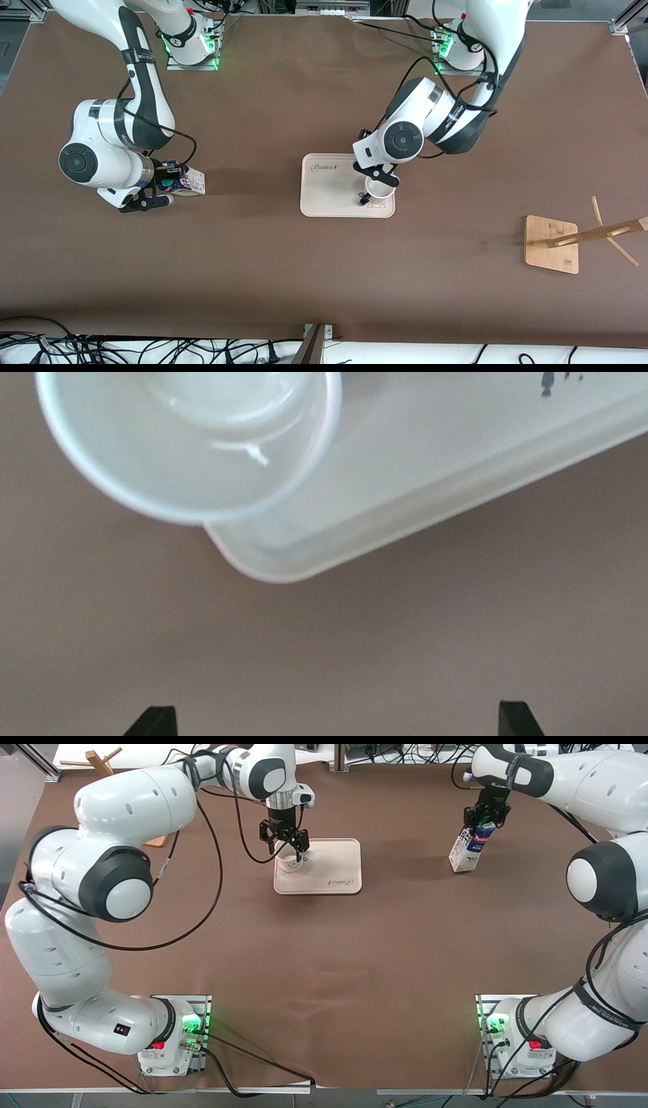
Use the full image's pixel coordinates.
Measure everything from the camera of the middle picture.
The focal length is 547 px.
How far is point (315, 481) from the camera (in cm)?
29.2
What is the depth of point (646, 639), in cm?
38.4
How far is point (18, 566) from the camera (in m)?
0.294
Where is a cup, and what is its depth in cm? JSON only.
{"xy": [190, 379], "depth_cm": 25.7}
